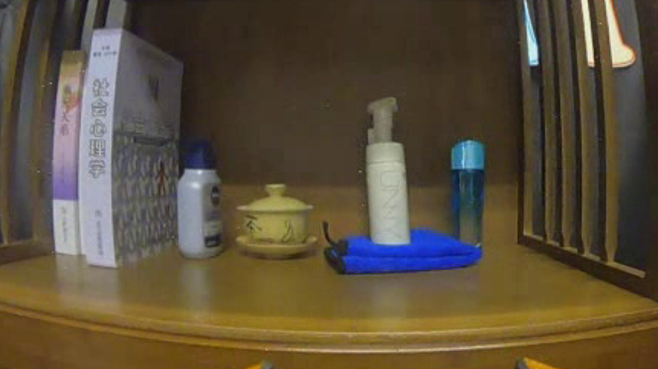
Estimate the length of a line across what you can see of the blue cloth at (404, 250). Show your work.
Actual span ≈ 14.4 cm
Edge pixels: (325, 256), (475, 246)
Span in pixels = √((475 - 325)² + (256 - 246)²) = 150 px
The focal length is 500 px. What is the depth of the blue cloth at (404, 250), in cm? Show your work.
Distance from the camera = focal length × actual span / span in pixels = 500 × 14.4 / 150 = 48.0 cm
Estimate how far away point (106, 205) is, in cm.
39.8
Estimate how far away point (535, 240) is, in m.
0.566
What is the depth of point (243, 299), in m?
0.345
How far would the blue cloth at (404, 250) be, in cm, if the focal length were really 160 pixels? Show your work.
Distance from the camera = focal length × actual span / span in pixels = 160 × 14.4 / 150 = 15.4 cm
